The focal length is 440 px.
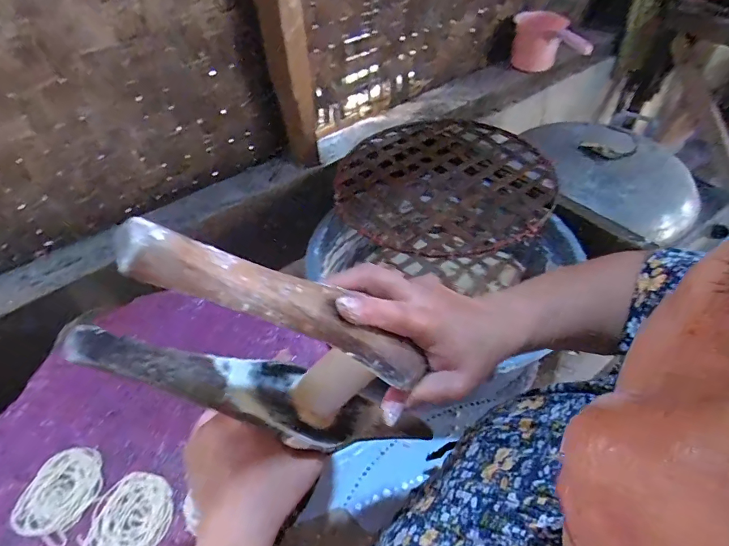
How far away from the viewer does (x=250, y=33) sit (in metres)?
0.762

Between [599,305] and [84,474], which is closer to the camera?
[599,305]

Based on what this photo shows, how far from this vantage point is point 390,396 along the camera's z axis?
0.872 feet

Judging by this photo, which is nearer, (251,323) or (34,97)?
(251,323)

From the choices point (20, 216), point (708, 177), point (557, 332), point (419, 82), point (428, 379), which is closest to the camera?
point (428, 379)

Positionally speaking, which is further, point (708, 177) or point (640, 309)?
point (708, 177)

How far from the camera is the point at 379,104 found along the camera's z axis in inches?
45.96

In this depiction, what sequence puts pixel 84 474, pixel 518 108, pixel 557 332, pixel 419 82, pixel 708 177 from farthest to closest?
pixel 708 177 > pixel 518 108 > pixel 419 82 > pixel 84 474 > pixel 557 332

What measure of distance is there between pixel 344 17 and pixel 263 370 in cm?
84.7

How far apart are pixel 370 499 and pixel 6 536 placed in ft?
1.289

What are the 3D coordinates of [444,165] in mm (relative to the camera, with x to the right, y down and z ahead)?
(149, -200, 812)

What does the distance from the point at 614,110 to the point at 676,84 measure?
0.206 m

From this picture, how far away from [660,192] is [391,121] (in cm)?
62.1

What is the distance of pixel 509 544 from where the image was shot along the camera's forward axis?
252 millimetres

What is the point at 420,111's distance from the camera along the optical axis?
114.9cm

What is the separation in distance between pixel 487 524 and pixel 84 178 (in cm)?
80.7

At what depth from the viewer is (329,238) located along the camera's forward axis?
777 millimetres

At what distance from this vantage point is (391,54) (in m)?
1.067

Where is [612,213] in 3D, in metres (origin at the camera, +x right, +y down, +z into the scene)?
(0.499, -0.121, 0.875)

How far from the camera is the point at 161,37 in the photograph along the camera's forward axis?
705 millimetres

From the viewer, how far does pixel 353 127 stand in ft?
3.430

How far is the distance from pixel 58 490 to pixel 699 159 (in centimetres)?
233.5

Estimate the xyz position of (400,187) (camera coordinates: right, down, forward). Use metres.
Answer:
(0.064, -0.154, 0.787)
